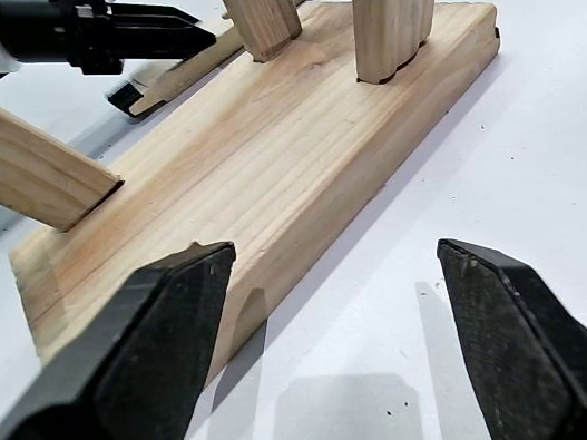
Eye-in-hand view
is the camera less than 9 cm away from point (446, 155)
a. Yes
b. No
b
Of point (478, 234) and point (155, 233), which is a longer way from the camera?
a. point (155, 233)
b. point (478, 234)
a
From where the camera is, is point (227, 106) the more distant one compared to point (134, 220)?
a. Yes
b. No
a
distance camera point (518, 77)
a. 15.3 cm
b. 7.1 cm
c. 22.4 cm
d. 10.4 cm
a
Is point (221, 159) less than 7 cm out from the lens?
a. Yes
b. No
b
